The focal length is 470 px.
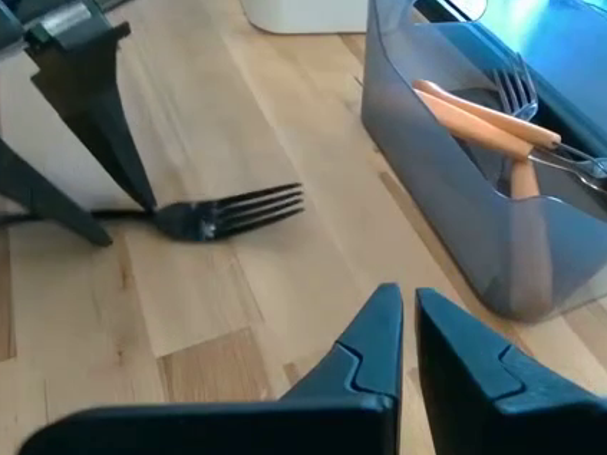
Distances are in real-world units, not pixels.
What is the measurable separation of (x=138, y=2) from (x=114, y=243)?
0.23 meters

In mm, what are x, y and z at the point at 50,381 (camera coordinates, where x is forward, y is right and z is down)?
(184, -90, 56)

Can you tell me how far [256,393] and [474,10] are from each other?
266 mm

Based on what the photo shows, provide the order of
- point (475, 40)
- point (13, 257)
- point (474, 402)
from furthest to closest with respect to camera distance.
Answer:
point (475, 40) → point (13, 257) → point (474, 402)

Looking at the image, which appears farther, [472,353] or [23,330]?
[23,330]

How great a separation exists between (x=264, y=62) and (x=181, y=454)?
12.80 inches

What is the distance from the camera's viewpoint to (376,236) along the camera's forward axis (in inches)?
9.43

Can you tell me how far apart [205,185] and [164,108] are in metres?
0.07

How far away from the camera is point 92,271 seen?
21.4 cm

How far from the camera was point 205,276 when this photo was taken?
0.22 m

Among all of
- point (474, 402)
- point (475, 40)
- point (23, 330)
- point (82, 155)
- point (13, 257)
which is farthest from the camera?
point (475, 40)

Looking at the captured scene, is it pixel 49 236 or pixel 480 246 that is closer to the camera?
pixel 480 246

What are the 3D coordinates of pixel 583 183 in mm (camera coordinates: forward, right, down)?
(240, 156, -25)

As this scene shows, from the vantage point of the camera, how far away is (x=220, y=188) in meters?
0.25

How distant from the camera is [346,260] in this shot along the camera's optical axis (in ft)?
0.75

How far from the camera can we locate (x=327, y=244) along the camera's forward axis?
0.23 m

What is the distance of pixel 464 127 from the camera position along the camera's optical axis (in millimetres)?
262

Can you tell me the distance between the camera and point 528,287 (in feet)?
0.62

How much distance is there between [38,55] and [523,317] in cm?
23.3

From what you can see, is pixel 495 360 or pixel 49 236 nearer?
pixel 495 360

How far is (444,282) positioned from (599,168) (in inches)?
4.16

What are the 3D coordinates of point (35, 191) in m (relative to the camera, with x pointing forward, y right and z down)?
(0.192, -0.100, -0.014)

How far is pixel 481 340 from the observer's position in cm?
7.2
